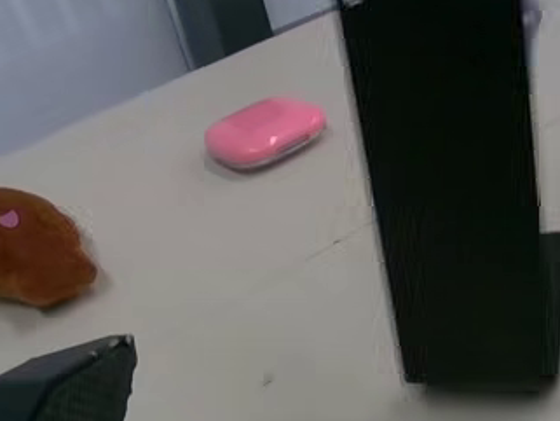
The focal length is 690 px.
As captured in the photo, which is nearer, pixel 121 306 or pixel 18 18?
pixel 121 306

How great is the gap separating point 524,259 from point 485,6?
7.0 cm

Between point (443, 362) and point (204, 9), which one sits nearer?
point (443, 362)

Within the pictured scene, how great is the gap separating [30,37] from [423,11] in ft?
2.550

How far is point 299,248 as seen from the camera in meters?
0.370

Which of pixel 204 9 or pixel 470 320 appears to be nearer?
pixel 470 320

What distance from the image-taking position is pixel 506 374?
0.686 ft

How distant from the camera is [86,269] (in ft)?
1.244

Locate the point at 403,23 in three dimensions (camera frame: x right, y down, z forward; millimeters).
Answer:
(29, -44, 166)

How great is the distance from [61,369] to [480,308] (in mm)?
149

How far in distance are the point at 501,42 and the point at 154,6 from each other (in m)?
0.804

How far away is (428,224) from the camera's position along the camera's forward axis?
192 mm

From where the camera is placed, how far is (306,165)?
462mm

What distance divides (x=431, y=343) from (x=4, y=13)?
76.8 centimetres

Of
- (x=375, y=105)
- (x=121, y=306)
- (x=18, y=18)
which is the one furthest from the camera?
(x=18, y=18)

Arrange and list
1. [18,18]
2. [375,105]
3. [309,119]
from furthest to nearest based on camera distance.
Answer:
[18,18], [309,119], [375,105]

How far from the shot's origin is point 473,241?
19.0 cm

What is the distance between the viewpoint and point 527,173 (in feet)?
0.571

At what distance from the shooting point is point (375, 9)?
0.166 metres

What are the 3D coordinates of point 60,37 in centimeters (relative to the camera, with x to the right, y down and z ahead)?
(-26.5, -20.6, 86.5)

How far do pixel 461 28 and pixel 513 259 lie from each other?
0.216ft

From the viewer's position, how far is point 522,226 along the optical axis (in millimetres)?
183

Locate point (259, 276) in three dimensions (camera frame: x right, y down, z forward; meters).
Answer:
(-0.011, 0.035, 0.356)
